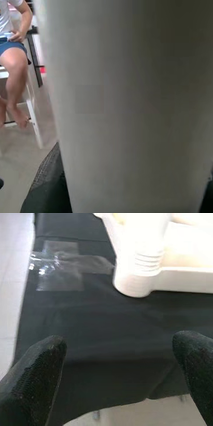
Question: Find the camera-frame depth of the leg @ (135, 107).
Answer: 48 millimeters

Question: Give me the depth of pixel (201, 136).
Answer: 54 millimeters

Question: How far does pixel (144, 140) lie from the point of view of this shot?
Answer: 52 millimeters

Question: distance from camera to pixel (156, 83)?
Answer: 45 millimeters

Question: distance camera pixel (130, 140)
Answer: 52 millimeters

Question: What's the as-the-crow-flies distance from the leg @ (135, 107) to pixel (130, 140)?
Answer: 11 millimeters

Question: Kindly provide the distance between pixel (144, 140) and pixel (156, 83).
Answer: 17 millimeters

